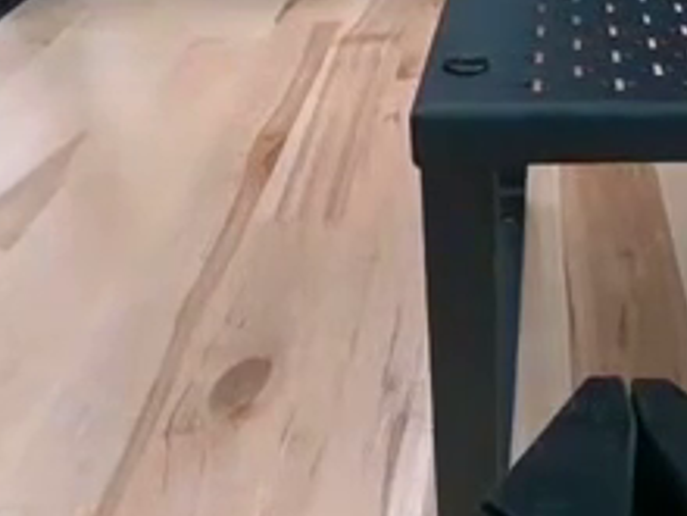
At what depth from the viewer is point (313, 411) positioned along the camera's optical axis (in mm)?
328

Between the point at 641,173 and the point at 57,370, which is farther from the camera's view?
the point at 641,173

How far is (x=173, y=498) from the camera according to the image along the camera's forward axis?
0.30 meters

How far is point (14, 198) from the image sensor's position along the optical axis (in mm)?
475

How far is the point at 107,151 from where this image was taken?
0.51 metres

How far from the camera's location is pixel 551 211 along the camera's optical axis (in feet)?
1.36

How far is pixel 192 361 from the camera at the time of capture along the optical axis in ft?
1.18

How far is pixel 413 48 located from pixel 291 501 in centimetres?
35.2

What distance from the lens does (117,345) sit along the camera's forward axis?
1.219 ft

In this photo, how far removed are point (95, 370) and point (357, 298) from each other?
9.2 centimetres

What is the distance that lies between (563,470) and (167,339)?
0.30 m

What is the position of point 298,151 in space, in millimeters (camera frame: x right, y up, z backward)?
(-19, 50, -487)

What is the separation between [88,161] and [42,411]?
0.18 meters

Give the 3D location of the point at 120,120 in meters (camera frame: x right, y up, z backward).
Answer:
(-0.108, 0.069, -0.538)

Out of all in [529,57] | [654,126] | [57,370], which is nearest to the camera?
[654,126]

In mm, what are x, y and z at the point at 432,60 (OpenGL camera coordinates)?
(19, 40, -206)

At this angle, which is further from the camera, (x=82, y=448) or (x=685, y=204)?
(x=685, y=204)

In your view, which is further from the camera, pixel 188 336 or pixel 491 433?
pixel 188 336

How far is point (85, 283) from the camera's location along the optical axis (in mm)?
410

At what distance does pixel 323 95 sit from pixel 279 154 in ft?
0.23

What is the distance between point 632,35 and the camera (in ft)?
0.68

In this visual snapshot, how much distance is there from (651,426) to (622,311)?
274 mm

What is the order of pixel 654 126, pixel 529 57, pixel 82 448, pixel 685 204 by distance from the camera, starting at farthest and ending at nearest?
pixel 685 204 → pixel 82 448 → pixel 529 57 → pixel 654 126
